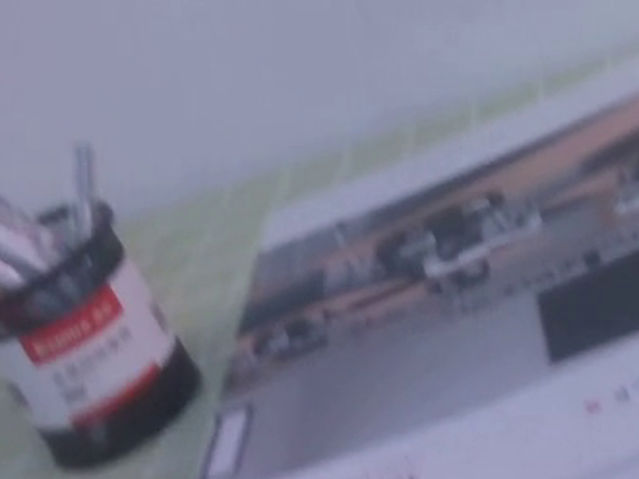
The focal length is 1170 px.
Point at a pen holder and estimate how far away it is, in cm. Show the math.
Location: (86, 357)
Edge pixels: (41, 275), (152, 436)
Size in the image = √((152 - 41)² + (436 - 275)²) = 196 px
Real size ≈ 10.0 cm
Distance from the camera = focal length × real size / size in the image = 1170 × 10.0 / 196 = 59.7 cm
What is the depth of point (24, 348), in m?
0.554
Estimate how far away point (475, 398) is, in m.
0.392
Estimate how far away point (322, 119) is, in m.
0.828
